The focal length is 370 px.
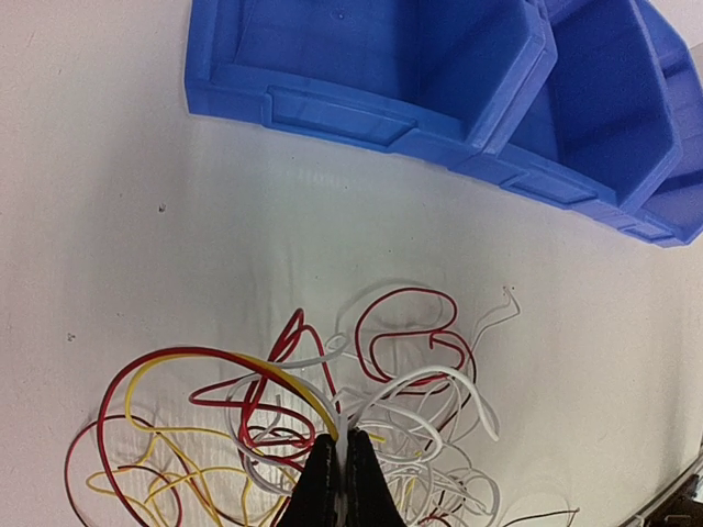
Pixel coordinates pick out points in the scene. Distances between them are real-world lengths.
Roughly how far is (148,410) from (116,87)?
189mm

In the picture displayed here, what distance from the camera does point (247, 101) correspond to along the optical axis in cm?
16.0

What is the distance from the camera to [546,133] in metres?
0.281

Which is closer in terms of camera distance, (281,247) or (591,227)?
(281,247)

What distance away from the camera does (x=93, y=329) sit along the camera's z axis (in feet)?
0.551

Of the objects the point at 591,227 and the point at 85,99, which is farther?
the point at 591,227

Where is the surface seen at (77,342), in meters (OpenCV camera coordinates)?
(-0.142, 0.046, 0.164)

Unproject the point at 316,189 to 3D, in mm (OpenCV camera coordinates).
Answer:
(-14, -39, 215)

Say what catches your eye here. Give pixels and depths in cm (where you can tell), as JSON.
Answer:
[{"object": "blue bin", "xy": [385, 66], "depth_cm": 23.5}, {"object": "white cable", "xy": [425, 370]}]

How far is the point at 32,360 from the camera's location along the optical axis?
15.3 centimetres

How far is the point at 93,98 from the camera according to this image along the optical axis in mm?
178

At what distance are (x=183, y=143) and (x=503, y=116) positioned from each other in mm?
173

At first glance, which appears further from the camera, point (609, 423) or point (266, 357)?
point (609, 423)

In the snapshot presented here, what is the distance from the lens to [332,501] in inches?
2.77

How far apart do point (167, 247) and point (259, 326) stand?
0.066m

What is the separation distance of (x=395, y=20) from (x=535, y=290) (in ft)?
0.762

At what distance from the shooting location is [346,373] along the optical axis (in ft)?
0.682

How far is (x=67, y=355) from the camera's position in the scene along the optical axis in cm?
16.1
